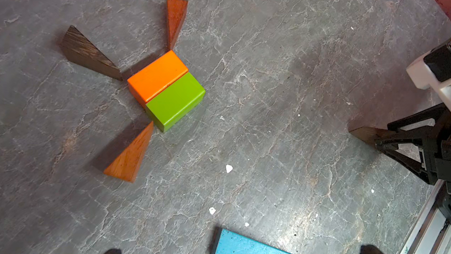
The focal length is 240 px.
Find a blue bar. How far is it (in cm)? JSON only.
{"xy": [240, 253], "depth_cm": 25.5}
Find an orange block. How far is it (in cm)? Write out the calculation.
Pixel: (149, 81)
Endpoints: (134, 95), (178, 58)
Apparent span = √((178 - 134)² + (95 - 58)²) = 57 px
Actual span ≈ 6.2 cm
Depth = focal length · actual span / apparent span = 240 · 6.2 / 57 = 26.1 cm
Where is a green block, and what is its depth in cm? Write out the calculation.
Pixel: (169, 107)
Endpoints: (153, 120), (197, 82)
Apparent span = √((197 - 153)² + (120 - 82)²) = 58 px
Actual span ≈ 6.3 cm
Depth = focal length · actual span / apparent span = 240 · 6.3 / 58 = 26.1 cm
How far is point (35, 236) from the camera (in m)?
0.218
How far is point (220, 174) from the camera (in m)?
0.285
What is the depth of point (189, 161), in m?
0.278
